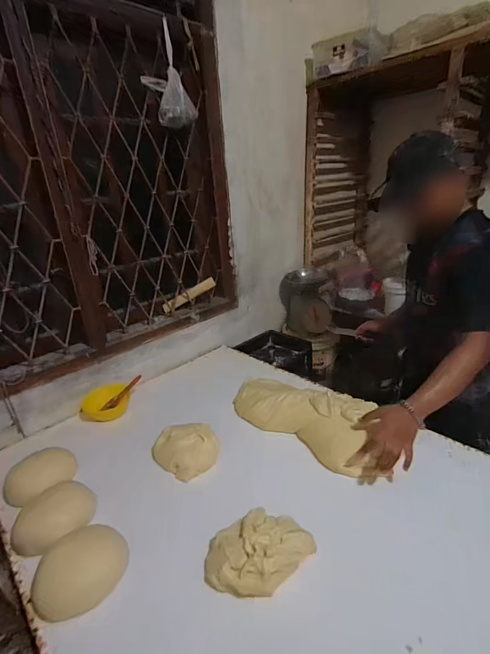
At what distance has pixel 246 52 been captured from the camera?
1.327 metres

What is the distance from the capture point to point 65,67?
3.271ft

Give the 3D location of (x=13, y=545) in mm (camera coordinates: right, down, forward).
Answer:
(-494, 466, 724)

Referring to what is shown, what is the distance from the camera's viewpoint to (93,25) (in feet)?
3.272

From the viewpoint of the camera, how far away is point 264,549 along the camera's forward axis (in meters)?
0.626

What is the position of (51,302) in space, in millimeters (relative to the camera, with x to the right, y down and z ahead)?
(-638, -81, 1120)

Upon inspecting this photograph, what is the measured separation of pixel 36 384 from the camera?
1116mm

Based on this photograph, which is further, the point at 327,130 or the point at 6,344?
the point at 327,130

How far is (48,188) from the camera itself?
3.333 feet

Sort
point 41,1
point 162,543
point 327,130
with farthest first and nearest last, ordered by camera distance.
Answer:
point 327,130 → point 41,1 → point 162,543

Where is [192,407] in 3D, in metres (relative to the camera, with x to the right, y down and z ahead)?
(-0.198, 0.305, 1.276)

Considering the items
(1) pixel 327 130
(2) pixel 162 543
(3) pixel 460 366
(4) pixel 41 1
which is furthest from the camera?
(1) pixel 327 130

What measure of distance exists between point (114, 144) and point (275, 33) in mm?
853

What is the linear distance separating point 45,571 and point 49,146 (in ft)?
3.494

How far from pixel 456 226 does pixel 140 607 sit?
1.195 meters

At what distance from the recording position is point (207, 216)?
4.721ft

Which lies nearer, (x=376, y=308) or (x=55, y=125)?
(x=55, y=125)

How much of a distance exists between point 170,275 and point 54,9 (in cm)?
83.9

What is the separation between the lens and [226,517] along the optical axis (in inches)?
31.97

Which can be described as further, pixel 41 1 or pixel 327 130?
pixel 327 130

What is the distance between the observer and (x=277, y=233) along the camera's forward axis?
1.726 meters

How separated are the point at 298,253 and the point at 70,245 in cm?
119.1

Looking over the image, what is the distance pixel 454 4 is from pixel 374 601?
228.6cm
